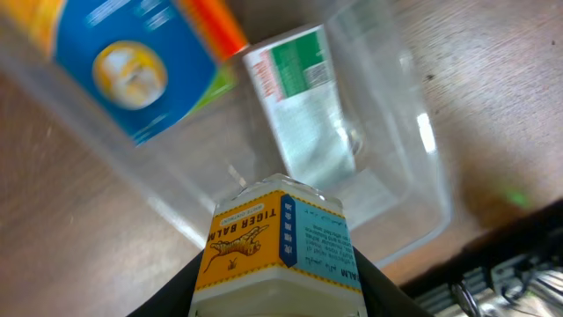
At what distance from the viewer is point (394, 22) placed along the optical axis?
0.214 meters

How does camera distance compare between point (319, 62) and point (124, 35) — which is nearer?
point (124, 35)

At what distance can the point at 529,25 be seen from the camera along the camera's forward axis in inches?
9.20

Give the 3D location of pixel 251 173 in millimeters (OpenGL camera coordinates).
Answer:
(-27, -13, -253)

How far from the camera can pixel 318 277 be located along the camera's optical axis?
0.062 meters

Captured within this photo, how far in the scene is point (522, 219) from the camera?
1.159ft

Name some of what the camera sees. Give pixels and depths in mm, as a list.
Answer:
- blue box [132,61]: 116 mm
- Tiger Balm box [277,242]: 63 mm
- green-and-white box [299,105]: 201 mm

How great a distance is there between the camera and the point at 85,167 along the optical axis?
0.224m

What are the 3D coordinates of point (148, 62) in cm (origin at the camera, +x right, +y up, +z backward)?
(-5.6, 4.0, -11.8)

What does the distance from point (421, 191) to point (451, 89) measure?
10.8cm

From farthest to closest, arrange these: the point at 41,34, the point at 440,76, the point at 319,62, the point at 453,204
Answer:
1. the point at 453,204
2. the point at 440,76
3. the point at 319,62
4. the point at 41,34

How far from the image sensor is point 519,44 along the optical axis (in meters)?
0.240

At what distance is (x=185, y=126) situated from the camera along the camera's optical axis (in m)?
0.222

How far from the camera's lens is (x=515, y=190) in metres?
0.325

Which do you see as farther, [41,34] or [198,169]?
[198,169]

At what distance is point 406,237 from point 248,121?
232 millimetres

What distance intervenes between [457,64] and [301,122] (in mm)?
148

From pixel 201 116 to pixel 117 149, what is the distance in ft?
0.232
